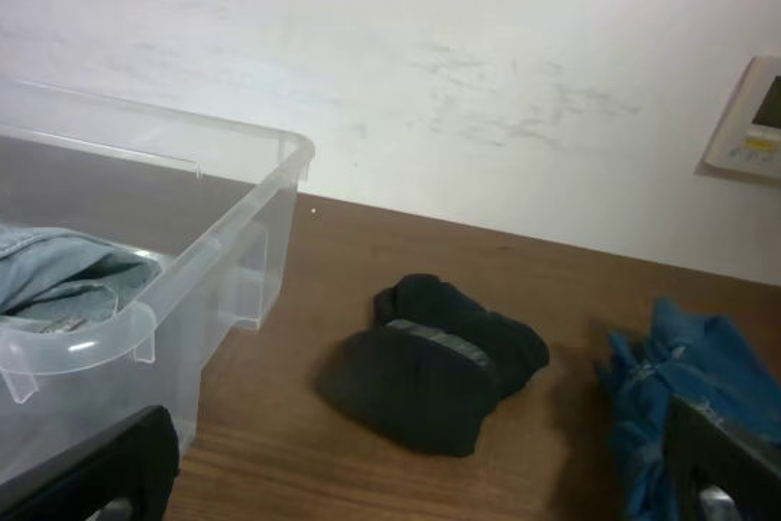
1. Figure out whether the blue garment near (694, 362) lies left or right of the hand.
right
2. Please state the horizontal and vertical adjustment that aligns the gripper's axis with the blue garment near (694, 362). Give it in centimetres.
21.7 centimetres right and 14.1 centimetres down
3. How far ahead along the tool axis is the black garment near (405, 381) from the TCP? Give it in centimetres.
16.7 centimetres
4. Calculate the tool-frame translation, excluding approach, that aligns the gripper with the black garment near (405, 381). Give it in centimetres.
0.3 centimetres right and 12.4 centimetres down
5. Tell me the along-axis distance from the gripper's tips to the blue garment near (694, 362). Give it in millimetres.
211 millimetres
